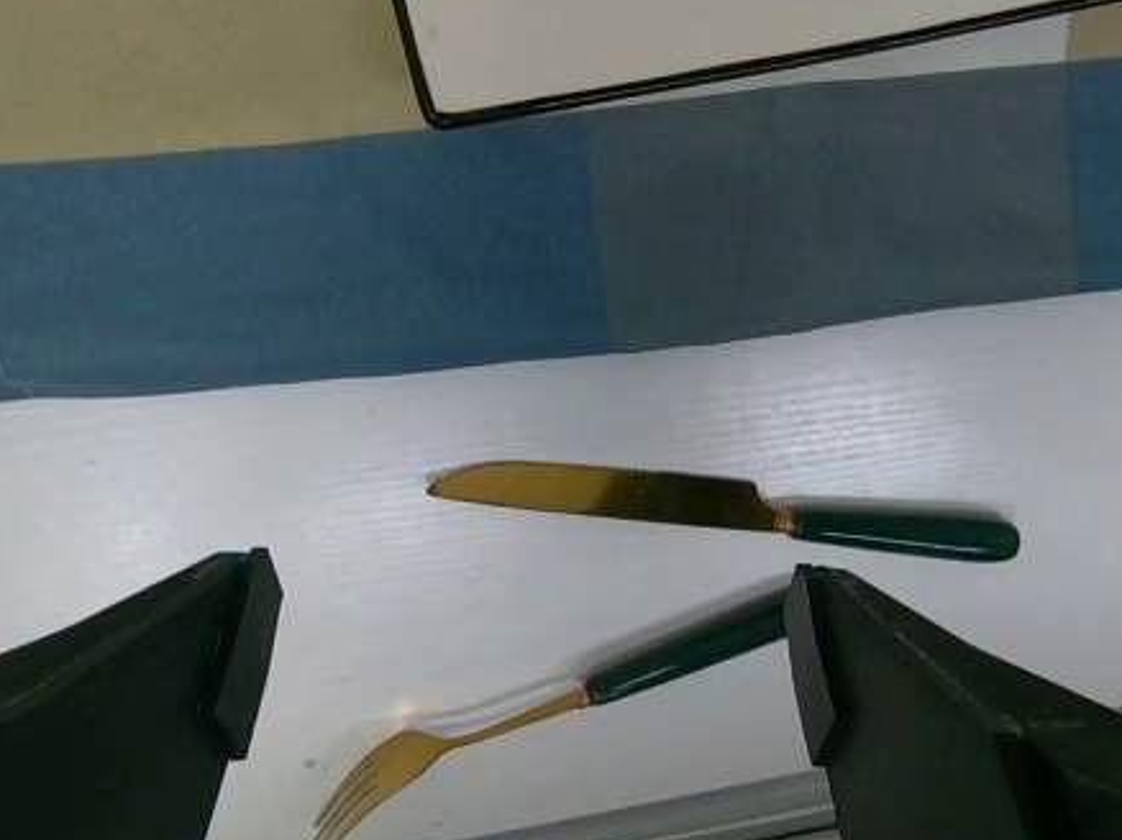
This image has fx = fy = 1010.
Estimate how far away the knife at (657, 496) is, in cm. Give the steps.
True span ≈ 19.2 cm
Endpoints: (449, 472), (1018, 540)
Apparent span = √((1018 − 449)² + (540 − 472)²) = 573 px
Distance = focal length × true span ÷ apparent span = 1010 × 19.2 ÷ 573 = 33.8 cm
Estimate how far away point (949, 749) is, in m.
0.09
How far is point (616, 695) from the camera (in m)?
0.33
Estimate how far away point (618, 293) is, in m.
0.28
